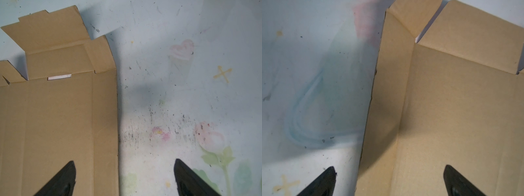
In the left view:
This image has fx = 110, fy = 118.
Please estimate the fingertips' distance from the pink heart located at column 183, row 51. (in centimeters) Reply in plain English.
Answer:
From the end effector fingertips to the pink heart located at column 183, row 51 it is 18.4 centimeters.
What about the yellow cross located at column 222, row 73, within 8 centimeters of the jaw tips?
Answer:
No.
